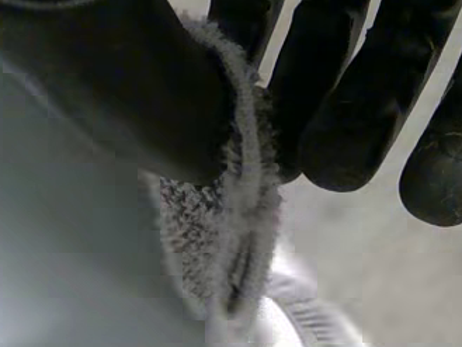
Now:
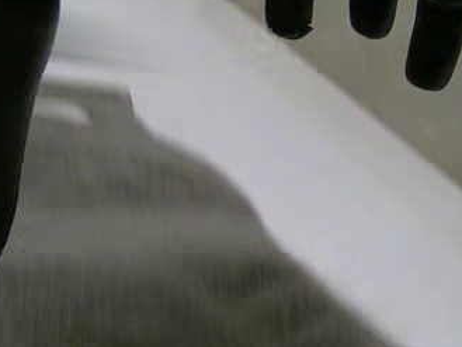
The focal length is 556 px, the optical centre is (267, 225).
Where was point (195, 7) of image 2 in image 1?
out of view
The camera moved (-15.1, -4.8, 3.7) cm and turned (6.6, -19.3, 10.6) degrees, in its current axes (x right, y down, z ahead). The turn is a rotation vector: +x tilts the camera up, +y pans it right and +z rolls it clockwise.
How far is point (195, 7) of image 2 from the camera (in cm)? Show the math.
Match in image 1: out of view, so can't triangulate
Depth by eye ≈ 73.8 cm
